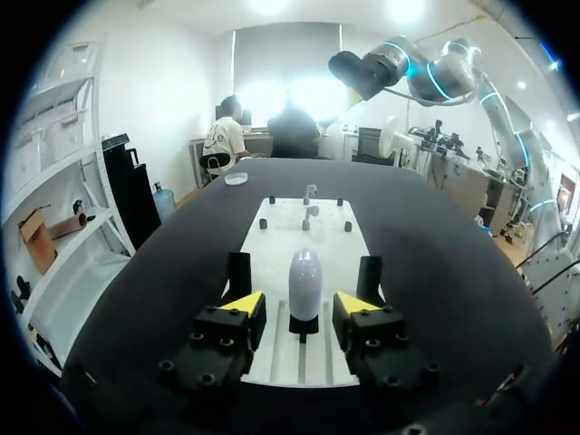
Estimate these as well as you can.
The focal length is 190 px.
[request] Estimate the camera's range to the case at column 305, row 283. Answer in a sentence.
[reply] The camera is separated from the case at column 305, row 283 by 0.117m.
[request] closest to cam between the spot at column 400, row 171 and the spot at column 265, row 249? Answer in a sentence.
[reply] Looking at the spot at column 400, row 171 and the spot at column 265, row 249, what sits nearer the lens is the spot at column 265, row 249.
[request] How distant is the case at column 305, row 283 from the spot at column 400, row 171? Answer in a sentence.
[reply] The Euclidean distance from the spot at column 400, row 171 to the case at column 305, row 283 measures 0.638m.
[request] Which is further off, the spot at column 314, row 249 or the spot at column 165, row 161? Answer in a sentence.
[reply] Checking the spot at column 314, row 249 against the spot at column 165, row 161, the farther from the camera turns out to be the spot at column 165, row 161.
[request] does the camera sit more than 0.1m from the spot at column 381, row 234
[reply] yes
[request] Looking at this photo, what's the depth of the spot at column 406, row 84? Answer in a sentence.
[reply] Looking through the camera, the spot at column 406, row 84 is about 1.953m away.
[request] Judge whether the spot at column 244, row 155 lies more than 3m away from the camera.
[reply] no
[request] Compute the norm of the vector from the spot at column 165, row 161 to the spot at column 406, row 84. Answer in a sentence.
[reply] The distance of the spot at column 165, row 161 from the spot at column 406, row 84 is about 3.405m.
